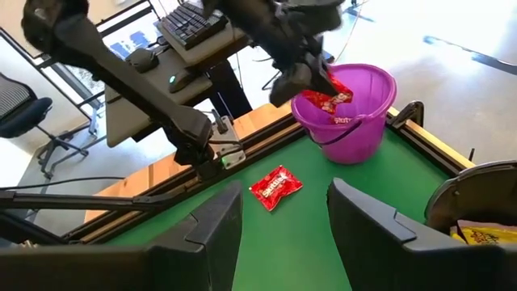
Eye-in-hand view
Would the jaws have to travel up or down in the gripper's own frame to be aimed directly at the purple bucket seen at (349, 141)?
down
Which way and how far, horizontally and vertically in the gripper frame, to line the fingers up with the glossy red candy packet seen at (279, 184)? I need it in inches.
0.7 in to the right, 7.6 in down
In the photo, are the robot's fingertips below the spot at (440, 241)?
no
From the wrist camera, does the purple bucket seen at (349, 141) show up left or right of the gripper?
right
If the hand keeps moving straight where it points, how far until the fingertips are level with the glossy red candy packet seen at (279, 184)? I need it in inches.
~13.9 in
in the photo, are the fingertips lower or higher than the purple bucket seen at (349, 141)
lower
